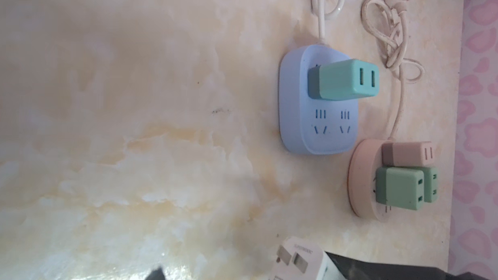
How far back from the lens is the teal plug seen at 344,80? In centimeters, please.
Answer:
21.4 centimeters.
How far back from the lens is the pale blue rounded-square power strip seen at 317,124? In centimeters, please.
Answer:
25.2 centimeters.
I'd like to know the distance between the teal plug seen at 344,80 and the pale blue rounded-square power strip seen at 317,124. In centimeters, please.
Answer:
roughly 5.1 centimeters
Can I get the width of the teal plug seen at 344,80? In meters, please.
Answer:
roughly 0.029 meters
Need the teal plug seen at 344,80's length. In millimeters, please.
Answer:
59 millimeters end to end.
